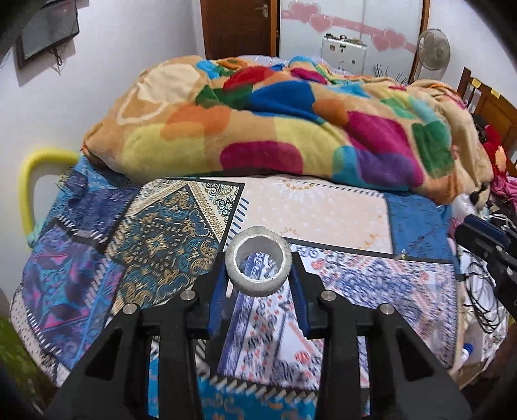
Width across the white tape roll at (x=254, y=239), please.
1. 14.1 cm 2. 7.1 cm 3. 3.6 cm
3. 3.6 cm
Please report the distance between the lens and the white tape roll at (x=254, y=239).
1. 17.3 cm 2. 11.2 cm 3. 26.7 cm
2. 11.2 cm
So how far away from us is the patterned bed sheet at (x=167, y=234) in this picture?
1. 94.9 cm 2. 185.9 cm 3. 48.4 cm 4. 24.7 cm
4. 24.7 cm
